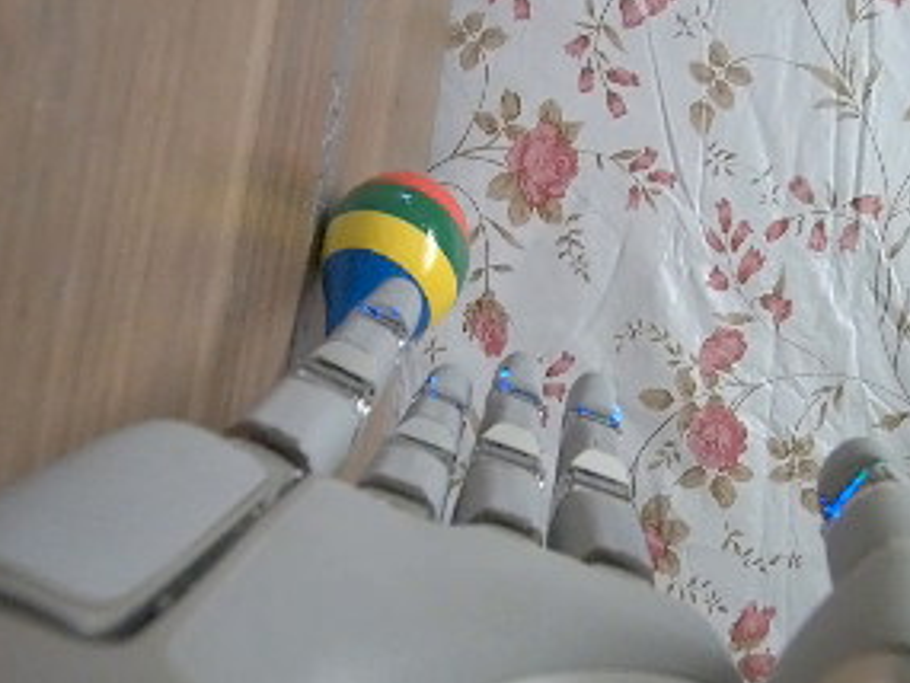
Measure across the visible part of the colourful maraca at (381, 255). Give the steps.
Real size ≈ 5.5 cm
Opposite edges: (324, 255), (467, 255)
Size in the image = 467 − 324 = 143 px
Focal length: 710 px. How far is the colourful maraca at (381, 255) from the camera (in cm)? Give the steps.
Depth = focal length × real size / size in the image = 710 × 5.5 / 143 = 27.3 cm
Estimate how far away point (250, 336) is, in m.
0.219
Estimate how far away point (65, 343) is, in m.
0.128
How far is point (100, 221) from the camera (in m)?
0.133
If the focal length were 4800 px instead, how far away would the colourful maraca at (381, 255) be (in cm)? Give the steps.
Depth = focal length × real size / size in the image = 4800 × 5.5 / 143 = 184.6 cm
